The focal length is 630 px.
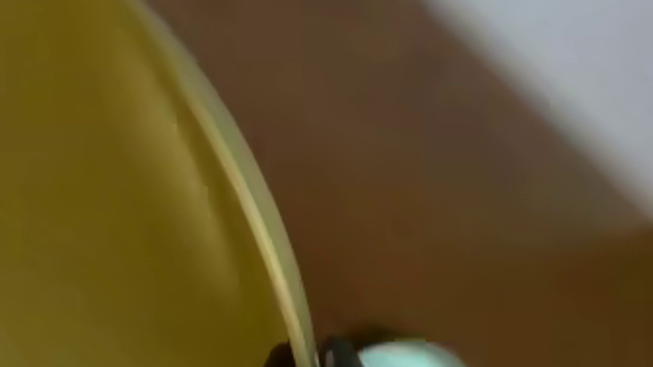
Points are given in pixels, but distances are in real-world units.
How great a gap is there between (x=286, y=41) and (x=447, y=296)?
0.209 metres

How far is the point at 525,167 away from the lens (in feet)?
1.864

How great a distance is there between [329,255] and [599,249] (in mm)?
371

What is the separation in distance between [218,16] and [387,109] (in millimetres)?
145

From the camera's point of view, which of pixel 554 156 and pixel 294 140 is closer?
pixel 294 140

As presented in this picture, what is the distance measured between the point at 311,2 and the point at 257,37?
0.198 feet

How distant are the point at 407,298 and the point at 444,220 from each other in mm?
74

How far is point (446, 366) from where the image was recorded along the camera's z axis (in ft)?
1.408

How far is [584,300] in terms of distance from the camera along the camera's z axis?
0.591 meters

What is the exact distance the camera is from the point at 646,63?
593 mm

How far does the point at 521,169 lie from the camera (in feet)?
1.843

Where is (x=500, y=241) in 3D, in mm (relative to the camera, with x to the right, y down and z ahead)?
(138, 46, 512)

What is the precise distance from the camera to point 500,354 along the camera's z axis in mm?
482

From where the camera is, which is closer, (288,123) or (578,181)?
(288,123)

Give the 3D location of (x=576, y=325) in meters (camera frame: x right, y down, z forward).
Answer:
(0.219, 0.124, 0.570)

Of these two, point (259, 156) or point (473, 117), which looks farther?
point (473, 117)

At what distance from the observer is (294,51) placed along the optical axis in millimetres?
395

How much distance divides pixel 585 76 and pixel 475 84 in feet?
0.515

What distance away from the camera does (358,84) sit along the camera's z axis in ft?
1.414

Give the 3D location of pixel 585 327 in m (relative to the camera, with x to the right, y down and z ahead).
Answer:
(0.233, 0.129, 0.583)

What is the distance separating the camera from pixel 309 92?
1.305 ft
